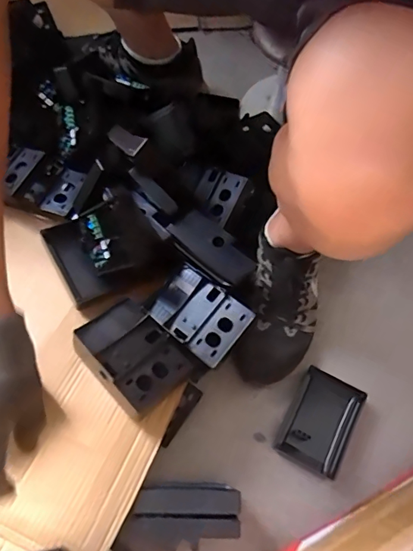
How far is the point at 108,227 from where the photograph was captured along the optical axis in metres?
0.588

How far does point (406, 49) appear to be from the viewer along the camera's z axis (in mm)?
203

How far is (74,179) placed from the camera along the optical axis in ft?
2.244

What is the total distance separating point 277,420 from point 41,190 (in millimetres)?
472

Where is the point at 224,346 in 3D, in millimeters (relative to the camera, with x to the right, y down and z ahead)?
(22, 87, 554)

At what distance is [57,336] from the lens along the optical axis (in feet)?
1.908

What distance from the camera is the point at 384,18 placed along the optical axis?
0.693 feet

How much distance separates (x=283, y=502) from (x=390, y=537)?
200 mm

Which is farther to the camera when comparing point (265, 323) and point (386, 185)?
point (265, 323)

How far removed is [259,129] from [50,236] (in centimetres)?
37.9

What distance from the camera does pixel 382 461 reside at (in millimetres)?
635

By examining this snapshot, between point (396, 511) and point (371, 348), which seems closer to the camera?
point (396, 511)

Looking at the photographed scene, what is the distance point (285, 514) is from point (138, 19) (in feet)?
2.402

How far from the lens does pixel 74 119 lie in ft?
2.218

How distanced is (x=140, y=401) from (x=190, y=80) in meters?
0.540

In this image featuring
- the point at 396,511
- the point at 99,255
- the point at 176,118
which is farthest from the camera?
the point at 176,118

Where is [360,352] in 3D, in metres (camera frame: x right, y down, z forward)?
(0.241, 0.120, 0.708)

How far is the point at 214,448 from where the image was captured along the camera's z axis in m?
0.618

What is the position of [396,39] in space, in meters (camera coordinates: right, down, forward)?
(0.087, -0.108, 0.206)

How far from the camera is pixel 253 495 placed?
0.602 m

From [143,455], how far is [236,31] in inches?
31.01

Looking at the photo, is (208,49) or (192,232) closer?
(192,232)

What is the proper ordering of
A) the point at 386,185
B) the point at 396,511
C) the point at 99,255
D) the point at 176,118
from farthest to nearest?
the point at 176,118, the point at 99,255, the point at 396,511, the point at 386,185
